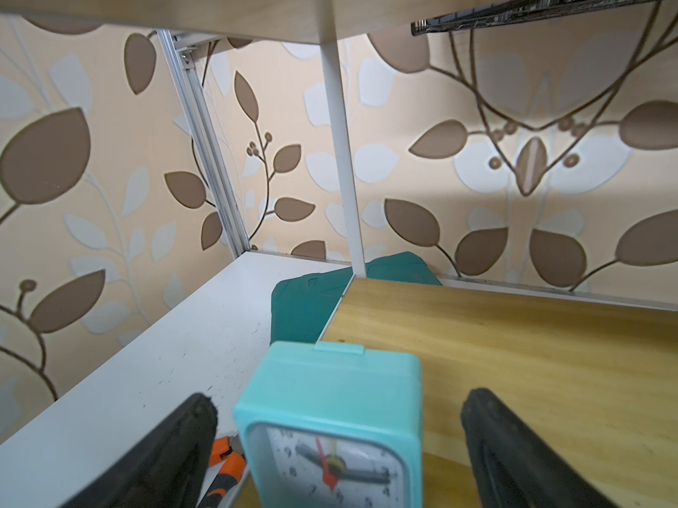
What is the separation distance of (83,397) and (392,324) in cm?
46.9

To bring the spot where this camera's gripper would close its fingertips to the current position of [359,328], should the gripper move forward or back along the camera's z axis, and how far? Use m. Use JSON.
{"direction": "forward", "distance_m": 0.104}

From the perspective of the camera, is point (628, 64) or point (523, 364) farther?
point (628, 64)

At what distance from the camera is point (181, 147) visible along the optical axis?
0.574m

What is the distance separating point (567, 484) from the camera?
64 millimetres

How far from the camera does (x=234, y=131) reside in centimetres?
58.1

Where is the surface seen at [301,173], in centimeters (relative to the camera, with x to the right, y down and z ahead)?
(-7.3, -14.9, 56.1)

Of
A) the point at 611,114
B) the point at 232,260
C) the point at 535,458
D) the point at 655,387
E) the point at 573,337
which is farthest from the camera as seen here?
the point at 232,260

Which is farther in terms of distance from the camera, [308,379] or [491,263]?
[491,263]

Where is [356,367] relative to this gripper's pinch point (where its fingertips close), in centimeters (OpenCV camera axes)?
(0.7, -1.2, 0.4)

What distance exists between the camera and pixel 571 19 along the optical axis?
0.318 meters

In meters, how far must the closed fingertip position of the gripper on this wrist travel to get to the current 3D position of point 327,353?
0.018

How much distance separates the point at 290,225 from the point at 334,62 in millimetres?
480

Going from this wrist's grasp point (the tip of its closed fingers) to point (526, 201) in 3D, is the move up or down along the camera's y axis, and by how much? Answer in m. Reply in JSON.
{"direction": "up", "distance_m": 0.122}

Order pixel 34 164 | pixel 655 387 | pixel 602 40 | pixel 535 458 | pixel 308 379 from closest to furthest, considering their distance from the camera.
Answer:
pixel 535 458 → pixel 308 379 → pixel 655 387 → pixel 602 40 → pixel 34 164

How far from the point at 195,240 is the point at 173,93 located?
0.907 feet

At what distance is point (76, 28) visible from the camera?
41.5 cm

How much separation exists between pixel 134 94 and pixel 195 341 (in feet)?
1.370

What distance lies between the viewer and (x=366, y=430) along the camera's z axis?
83 millimetres

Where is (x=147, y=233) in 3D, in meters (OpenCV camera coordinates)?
(-0.365, -0.037, 0.535)

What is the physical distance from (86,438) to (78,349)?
0.175 metres

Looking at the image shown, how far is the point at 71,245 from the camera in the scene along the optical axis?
1.437 ft

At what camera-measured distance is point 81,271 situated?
0.452 meters

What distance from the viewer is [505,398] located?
0.146m

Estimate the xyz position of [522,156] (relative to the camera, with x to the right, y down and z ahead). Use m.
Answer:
(0.255, -0.127, 0.399)

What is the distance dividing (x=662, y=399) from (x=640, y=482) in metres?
0.045
